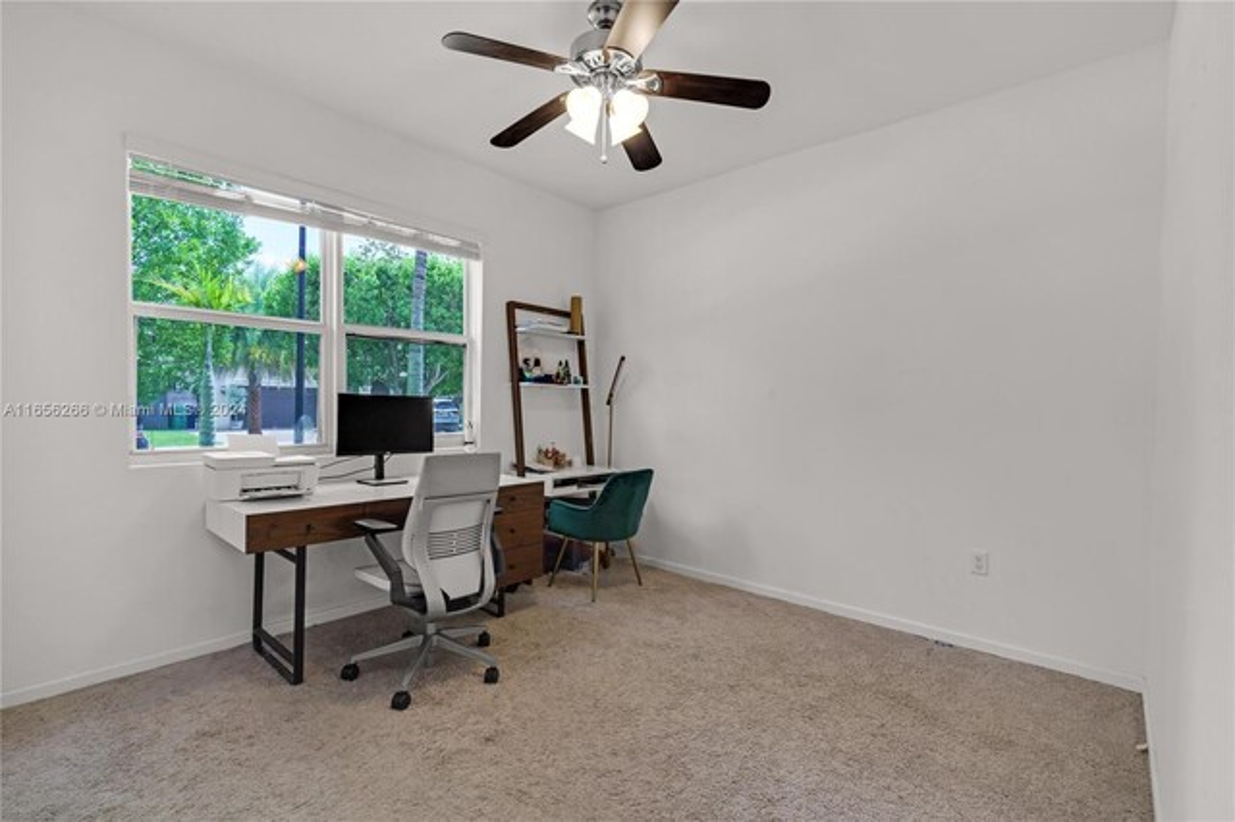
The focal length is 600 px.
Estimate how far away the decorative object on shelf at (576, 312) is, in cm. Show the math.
Opposite edges: (576, 295), (577, 334)
Actual size ≈ 30.5 cm
Size in pixels = √((577 − 576)² + (334 − 295)²) = 39 px
Distance = focal length × actual size ÷ size in pixels = 600 × 30.5 ÷ 39 = 469.2 cm
